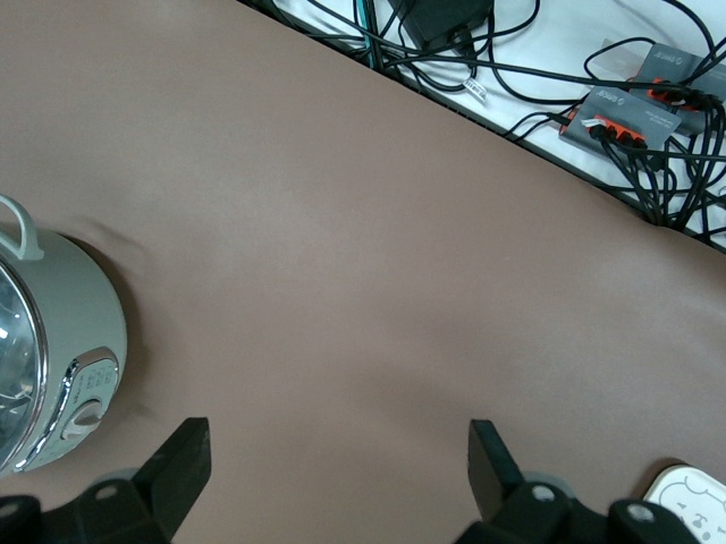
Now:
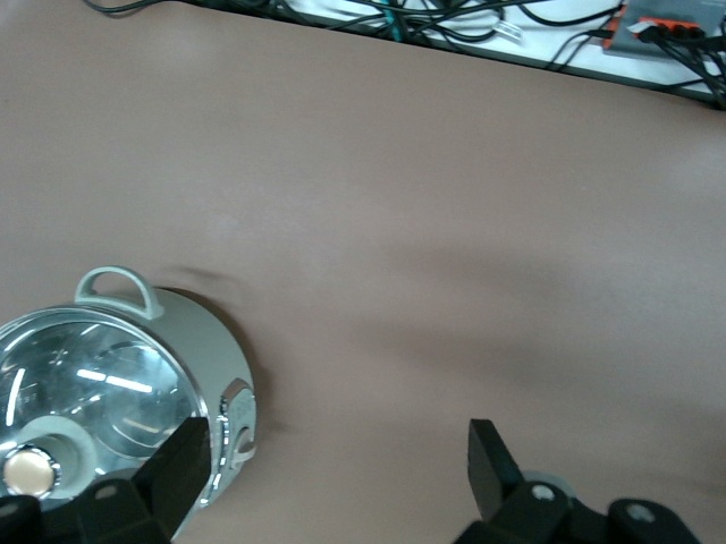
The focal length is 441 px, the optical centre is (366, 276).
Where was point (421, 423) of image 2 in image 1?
[287, 446]
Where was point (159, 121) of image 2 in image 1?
[115, 72]
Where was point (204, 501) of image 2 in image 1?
[21, 465]
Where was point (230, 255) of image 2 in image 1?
[146, 223]
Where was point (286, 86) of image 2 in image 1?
[251, 77]
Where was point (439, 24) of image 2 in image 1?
[413, 63]
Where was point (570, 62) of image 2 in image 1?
[526, 137]
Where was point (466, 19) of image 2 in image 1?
[440, 67]
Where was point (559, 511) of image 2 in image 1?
on the gripper
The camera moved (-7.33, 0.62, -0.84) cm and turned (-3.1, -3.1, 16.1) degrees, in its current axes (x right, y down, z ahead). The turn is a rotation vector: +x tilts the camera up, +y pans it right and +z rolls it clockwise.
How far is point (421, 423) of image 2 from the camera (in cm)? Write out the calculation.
Match in image 1: (287, 446)
Lens distortion: small
Corrected for the turn = (287, 446) rotated by (3.1, 3.1, -16.1) degrees = (358, 430)
Shift in x = 358 - 421 = -63 px
Pixels from centre = 358 - 366 = -8 px
Depth = (focal length × move right - pixels from centre × move ahead) / shift = (441 × (-7.33) - (-8) × (-0.84)) / (-63) = (-3232.53 - 6.72) / (-63) = -3239.25 / (-63) = 51.4 cm
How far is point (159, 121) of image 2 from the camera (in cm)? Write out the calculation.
Match in image 1: (115, 72)
Lens distortion: small
Corrected for the turn = (115, 72) rotated by (3.1, 3.1, -16.1) degrees = (91, 124)
Shift in x = 91 - 159 = -68 px
Pixels from centre = 91 - 366 = -275 px
Depth = (focal length × move right - pixels from centre × move ahead) / shift = (441 × (-7.33) - (-275) × (-0.84)) / (-68) = (-3232.53 - 231) / (-68) = -3463.53 / (-68) = 50.9 cm
